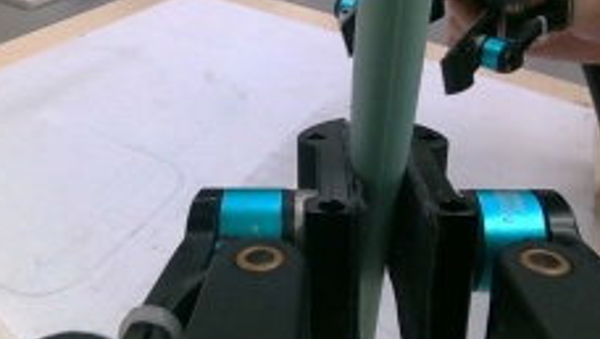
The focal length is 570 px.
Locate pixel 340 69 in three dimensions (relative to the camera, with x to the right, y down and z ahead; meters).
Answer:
(0.043, -0.105, 0.593)

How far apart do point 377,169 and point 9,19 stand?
2333mm

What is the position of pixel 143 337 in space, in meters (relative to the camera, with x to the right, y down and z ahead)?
(-0.017, 0.018, 0.064)

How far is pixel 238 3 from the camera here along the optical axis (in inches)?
28.05

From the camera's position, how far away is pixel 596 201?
1.494 feet

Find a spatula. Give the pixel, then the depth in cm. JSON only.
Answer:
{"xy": [393, 24], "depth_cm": 8.0}

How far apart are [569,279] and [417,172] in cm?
3.1

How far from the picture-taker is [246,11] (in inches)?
27.28

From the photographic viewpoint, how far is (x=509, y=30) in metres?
0.280

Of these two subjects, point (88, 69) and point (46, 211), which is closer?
point (46, 211)

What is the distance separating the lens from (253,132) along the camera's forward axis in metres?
0.473

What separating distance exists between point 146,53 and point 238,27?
126mm

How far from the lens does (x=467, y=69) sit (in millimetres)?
271

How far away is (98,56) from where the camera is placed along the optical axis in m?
0.549

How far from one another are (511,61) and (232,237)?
0.232m

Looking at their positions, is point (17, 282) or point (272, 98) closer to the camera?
point (17, 282)

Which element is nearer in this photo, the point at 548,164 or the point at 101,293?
the point at 101,293

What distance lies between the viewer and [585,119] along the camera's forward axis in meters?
0.574
